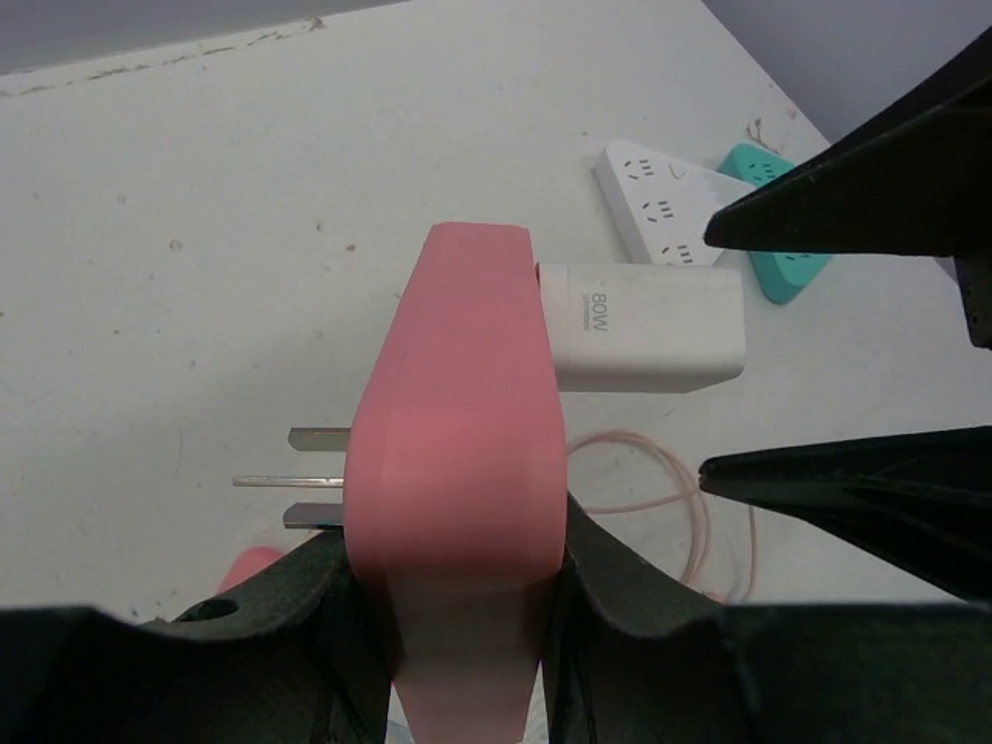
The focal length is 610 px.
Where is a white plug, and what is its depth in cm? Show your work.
Position in the image: (631, 329)
Edge pixels: (642, 265), (642, 391)
Apparent span = 391 - 265 = 126 px
Real span ~ 3.4 cm
Depth = focal length * real span / apparent span = 610 * 3.4 / 126 = 16.5 cm
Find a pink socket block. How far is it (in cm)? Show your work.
Position in the image: (456, 487)
Edge pixels: (346, 483), (564, 483)
Apparent span = 564 - 346 = 218 px
Real span ~ 3.2 cm
Depth = focal length * real span / apparent span = 610 * 3.2 / 218 = 9.0 cm
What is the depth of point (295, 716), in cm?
6.3
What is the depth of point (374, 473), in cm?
8.6
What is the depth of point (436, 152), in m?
0.471
